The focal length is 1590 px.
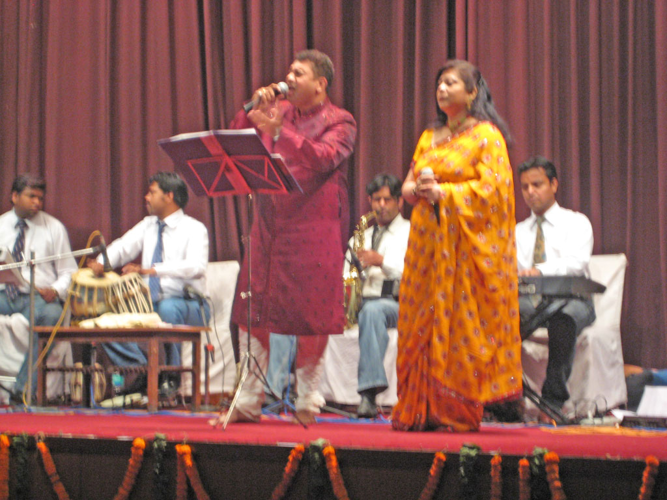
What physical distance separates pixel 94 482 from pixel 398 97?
6051 millimetres

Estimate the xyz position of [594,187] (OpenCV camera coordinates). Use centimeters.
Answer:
(159, -38, 970)

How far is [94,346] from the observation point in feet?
30.9

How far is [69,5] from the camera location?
41.4 feet

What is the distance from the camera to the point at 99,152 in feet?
40.1

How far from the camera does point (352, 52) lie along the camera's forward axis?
11086 millimetres

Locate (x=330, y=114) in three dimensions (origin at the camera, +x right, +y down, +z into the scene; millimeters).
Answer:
(-12, -566, 6656)

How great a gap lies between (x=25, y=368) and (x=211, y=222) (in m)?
2.39

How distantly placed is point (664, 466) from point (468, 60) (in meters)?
6.40

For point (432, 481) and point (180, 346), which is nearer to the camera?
point (432, 481)

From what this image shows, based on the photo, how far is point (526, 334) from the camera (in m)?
7.85

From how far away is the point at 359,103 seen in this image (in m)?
10.8

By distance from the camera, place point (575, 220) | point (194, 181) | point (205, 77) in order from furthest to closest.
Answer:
1. point (205, 77)
2. point (575, 220)
3. point (194, 181)

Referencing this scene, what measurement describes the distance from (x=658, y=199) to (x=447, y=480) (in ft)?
17.6

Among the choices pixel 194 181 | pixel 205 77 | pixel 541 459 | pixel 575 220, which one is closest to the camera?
pixel 541 459

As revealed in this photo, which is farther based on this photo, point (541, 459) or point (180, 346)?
point (180, 346)

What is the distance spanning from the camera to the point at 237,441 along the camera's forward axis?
15.6 ft

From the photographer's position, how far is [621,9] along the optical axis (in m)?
9.80

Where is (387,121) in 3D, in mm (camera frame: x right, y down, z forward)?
(369, -872, 10773)

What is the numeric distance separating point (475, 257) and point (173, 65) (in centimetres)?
658

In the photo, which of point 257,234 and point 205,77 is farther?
point 205,77

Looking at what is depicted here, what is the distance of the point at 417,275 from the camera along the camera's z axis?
6191 mm

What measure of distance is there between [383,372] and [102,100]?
463 centimetres
